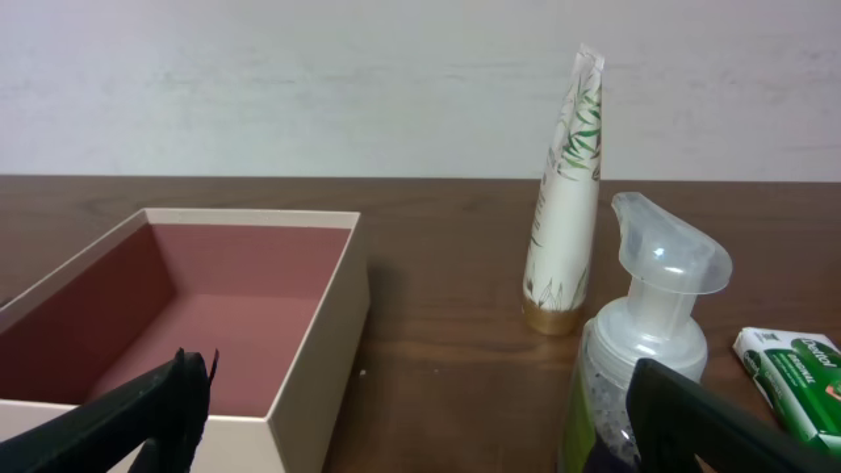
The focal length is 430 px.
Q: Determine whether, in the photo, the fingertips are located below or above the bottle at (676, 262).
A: The fingertips appear below the bottle at (676, 262) in the photo.
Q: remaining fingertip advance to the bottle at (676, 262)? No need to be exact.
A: Around 5 centimetres to go.
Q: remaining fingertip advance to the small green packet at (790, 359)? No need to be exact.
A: Around 15 centimetres to go.
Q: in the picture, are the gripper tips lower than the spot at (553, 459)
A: No.
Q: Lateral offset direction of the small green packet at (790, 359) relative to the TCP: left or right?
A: Right.
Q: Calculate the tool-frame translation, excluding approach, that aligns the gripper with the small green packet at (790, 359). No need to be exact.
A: Shift 24 centimetres to the right and 12 centimetres down.
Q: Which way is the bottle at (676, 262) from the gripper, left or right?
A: Confirmed: right.
